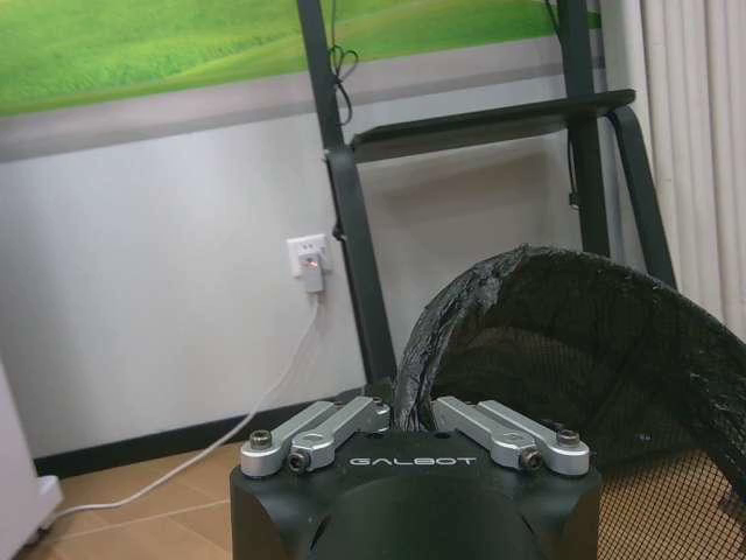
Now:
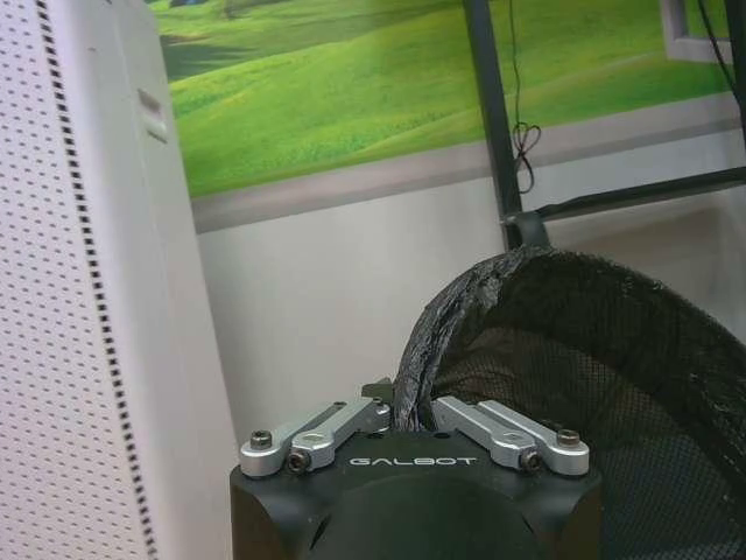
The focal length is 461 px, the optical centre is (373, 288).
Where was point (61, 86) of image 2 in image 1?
out of view
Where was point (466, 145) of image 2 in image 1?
[296, 75]
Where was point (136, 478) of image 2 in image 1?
out of view
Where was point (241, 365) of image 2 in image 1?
[49, 319]
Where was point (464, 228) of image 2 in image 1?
[295, 166]
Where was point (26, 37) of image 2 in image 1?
out of view
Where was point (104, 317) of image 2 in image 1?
out of view
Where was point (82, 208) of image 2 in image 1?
out of view
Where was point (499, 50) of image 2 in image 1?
out of view
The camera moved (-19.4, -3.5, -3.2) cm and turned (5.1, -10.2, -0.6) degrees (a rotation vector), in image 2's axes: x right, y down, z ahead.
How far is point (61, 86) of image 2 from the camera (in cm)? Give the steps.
Same point in image 1: out of view, so can't triangulate
Depth by eye ~ 55.4 cm
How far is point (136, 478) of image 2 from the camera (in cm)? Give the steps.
Same point in image 1: out of view, so can't triangulate
Depth by eye ~ 57.9 cm
